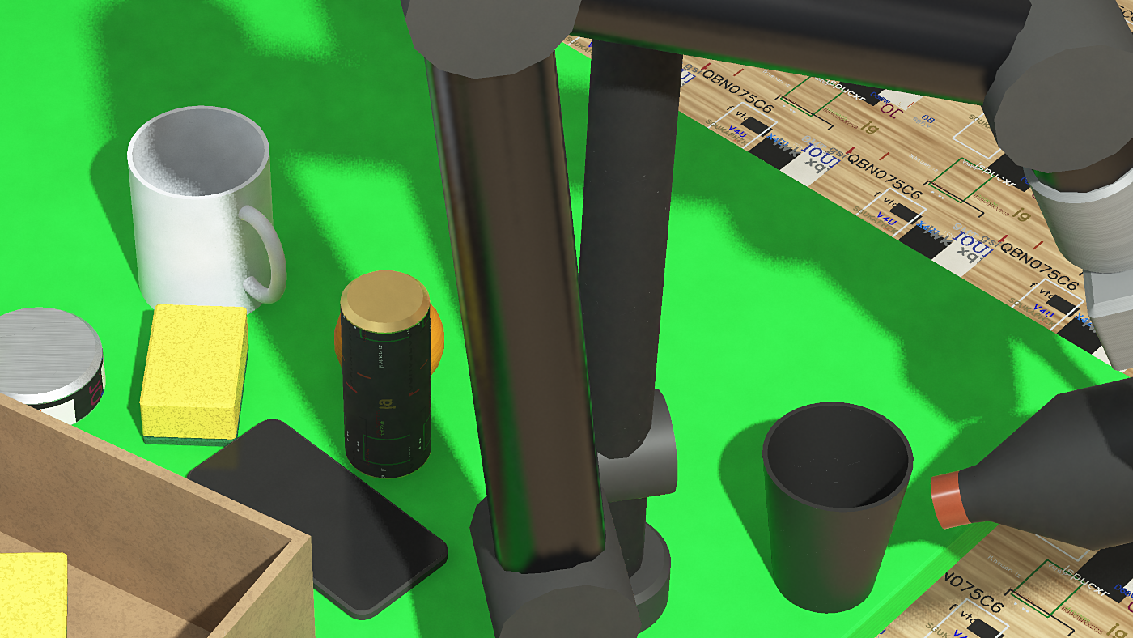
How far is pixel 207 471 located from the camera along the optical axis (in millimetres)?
2022

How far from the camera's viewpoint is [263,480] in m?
2.018

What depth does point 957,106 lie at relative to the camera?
3472 millimetres

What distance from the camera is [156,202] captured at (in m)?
2.060

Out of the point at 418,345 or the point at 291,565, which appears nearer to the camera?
the point at 291,565

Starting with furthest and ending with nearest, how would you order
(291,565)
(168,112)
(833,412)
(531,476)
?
(168,112)
(833,412)
(291,565)
(531,476)

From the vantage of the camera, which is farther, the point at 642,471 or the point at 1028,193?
the point at 1028,193

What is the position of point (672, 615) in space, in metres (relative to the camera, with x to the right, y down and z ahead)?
(0.063, 0.176, 1.960)

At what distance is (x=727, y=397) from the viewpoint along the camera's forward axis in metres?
2.090

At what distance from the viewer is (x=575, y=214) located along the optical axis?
86.95 inches

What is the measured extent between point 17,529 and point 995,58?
740 millimetres

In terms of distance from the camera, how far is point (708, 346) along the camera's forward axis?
2122 mm

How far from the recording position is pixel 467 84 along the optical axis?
148.2 centimetres

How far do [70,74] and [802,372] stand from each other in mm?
568

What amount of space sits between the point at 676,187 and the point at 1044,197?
645 mm

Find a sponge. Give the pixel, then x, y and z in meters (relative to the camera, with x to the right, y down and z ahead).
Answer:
(194, 375), at (-0.229, 0.035, 2.040)

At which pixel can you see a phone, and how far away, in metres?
[330,509], 2.002 metres

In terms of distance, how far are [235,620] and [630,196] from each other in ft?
1.063

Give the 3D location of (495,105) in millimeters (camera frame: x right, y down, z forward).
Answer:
(-32, -96, 1489)
